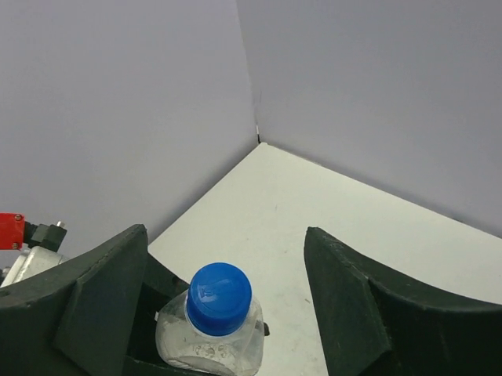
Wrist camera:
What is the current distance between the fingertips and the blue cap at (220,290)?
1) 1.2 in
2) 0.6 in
1
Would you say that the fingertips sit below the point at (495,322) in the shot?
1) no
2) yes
1
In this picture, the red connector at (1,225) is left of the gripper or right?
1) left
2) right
1
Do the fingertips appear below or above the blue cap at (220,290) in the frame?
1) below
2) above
2
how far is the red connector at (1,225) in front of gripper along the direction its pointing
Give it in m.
0.009 m
